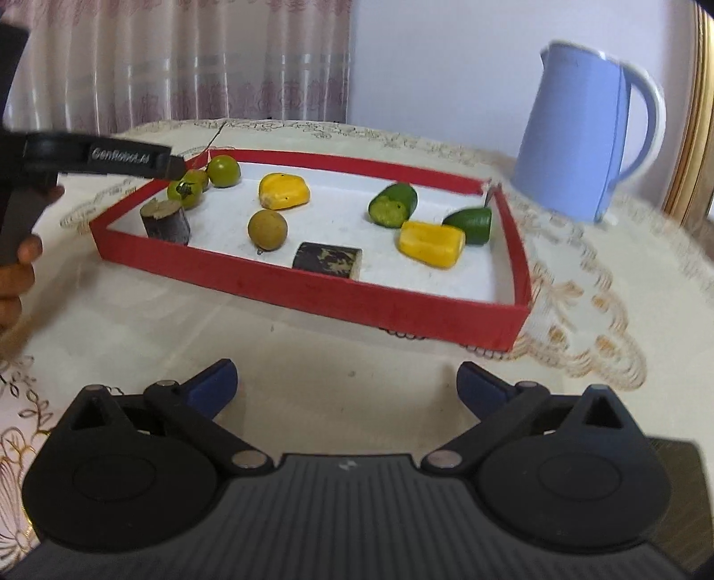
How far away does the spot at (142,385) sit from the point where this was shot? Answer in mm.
around 140mm
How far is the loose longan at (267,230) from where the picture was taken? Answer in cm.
around 22.8cm
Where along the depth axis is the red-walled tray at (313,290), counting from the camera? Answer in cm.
around 17.8cm
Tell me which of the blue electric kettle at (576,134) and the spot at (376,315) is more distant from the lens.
the blue electric kettle at (576,134)
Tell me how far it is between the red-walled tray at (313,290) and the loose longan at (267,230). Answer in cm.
around 7.5cm
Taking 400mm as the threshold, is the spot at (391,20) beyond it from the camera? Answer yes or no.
yes
